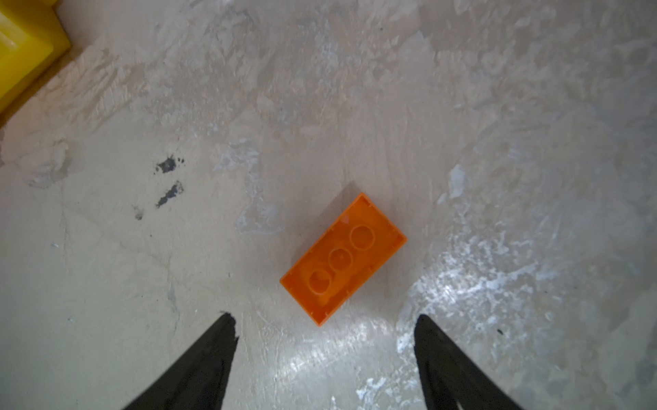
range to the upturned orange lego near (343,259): 121 mm
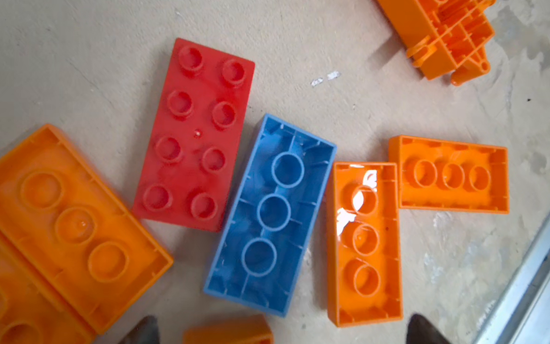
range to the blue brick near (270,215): 125 mm
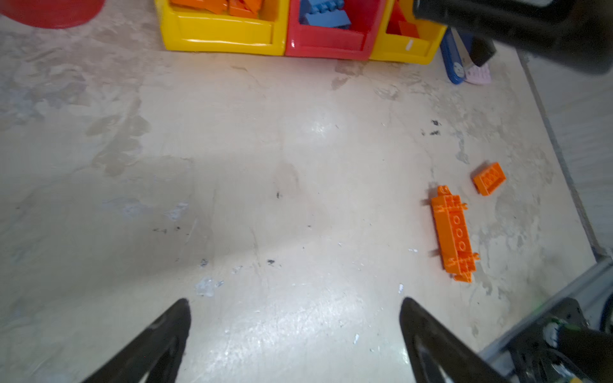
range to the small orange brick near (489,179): 352 mm
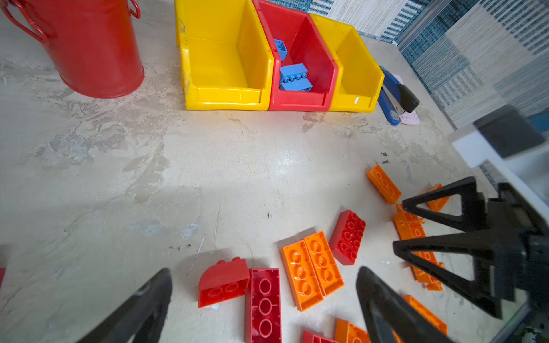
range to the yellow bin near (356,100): 369 mm
